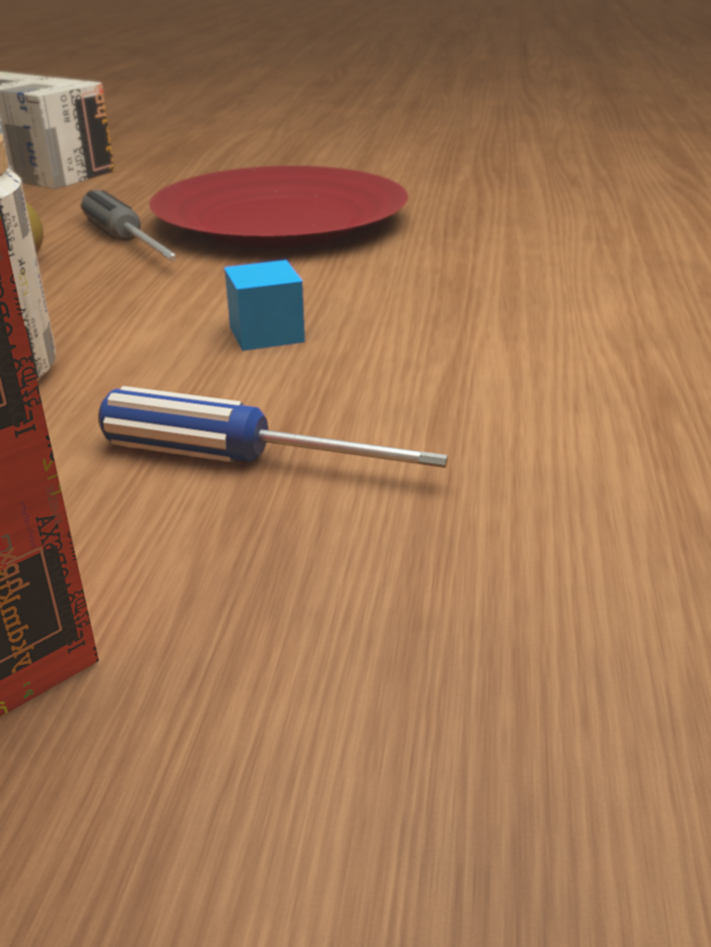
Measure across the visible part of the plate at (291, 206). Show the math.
Actual size ≈ 16.6 cm
Opposite edges: (150, 206), (403, 206)
Apparent size = 403 − 150 = 253 px
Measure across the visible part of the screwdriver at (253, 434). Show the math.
Actual size ≈ 13.6 cm
Opposite edges: (98, 412), (446, 462)
Apparent size = √((446 − 98)² + (462 − 412)²) = 352 px
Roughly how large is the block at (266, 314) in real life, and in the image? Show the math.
Actual size ≈ 4.2 cm
Opposite edges: (261, 264), (270, 346)
Apparent size = √((270 − 261)² + (346 − 264)²) = 82 px
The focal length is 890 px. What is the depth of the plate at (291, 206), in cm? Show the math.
Distance = focal length × actual size / apparent size = 890 × 16.6 / 253 = 58.4 cm
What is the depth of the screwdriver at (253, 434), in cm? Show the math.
Distance = focal length × actual size / apparent size = 890 × 13.6 / 352 = 34.4 cm
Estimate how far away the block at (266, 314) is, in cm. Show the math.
Distance = focal length × actual size / apparent size = 890 × 4.2 / 82 = 45.6 cm
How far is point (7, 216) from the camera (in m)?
0.364
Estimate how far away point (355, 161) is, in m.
0.766
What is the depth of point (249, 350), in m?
0.437
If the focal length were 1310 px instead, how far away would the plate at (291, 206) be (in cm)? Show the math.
Distance = focal length × actual size / apparent size = 1310 × 16.6 / 253 = 86.0 cm
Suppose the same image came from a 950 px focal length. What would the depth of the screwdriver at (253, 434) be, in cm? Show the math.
Distance = focal length × actual size / apparent size = 950 × 13.6 / 352 = 36.7 cm
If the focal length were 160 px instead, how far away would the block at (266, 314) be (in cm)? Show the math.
Distance = focal length × actual size / apparent size = 160 × 4.2 / 82 = 8.2 cm
